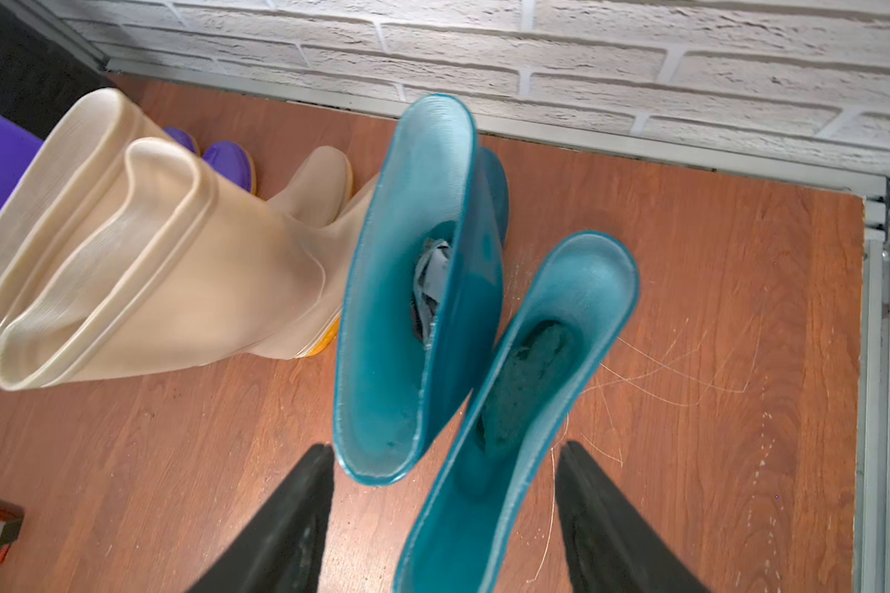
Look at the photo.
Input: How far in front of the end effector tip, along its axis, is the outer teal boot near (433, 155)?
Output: Approximately 5.9 in.
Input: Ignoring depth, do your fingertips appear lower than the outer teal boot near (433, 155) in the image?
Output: Yes.
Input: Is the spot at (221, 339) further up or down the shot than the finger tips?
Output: Up.
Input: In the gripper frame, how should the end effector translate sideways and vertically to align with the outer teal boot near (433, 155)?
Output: Left by 0.4 in and up by 1.5 in.
